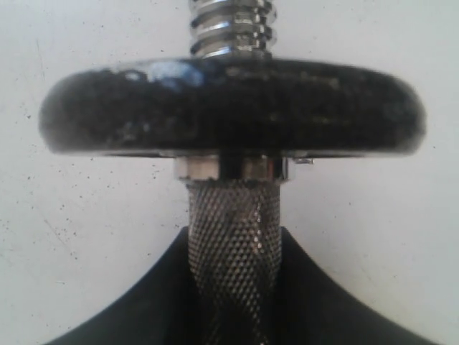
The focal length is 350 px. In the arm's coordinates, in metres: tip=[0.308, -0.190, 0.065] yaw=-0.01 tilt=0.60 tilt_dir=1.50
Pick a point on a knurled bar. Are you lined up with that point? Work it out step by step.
Knurled bar: at (233, 237)
Going straight down, the gripper lands at: (233, 250)
Error right in the picture ≈ -0.002 m
Error up in the picture ≈ 0.004 m
Picture right, in the arm's axes = (cos(yaw), sin(yaw)) = (cos(-0.01), sin(-0.01)) = (1.000, -0.010)
Picture up, in the arm's axes = (-sin(yaw), cos(yaw)) = (0.010, 1.000)
Move = error right × picture right + error up × picture up = -0.002 × (1.000, -0.010) + 0.004 × (0.010, 1.000) = (-0.002, 0.004) m
New position = tip + move = (0.308, -0.190) + (-0.002, 0.004) = (0.306, -0.186) m
Length of the move = √((-0.002)² + 0.004²) = 0.004 m
Lined up (within 0.02 m)? 0.004 < 0.02, so yes
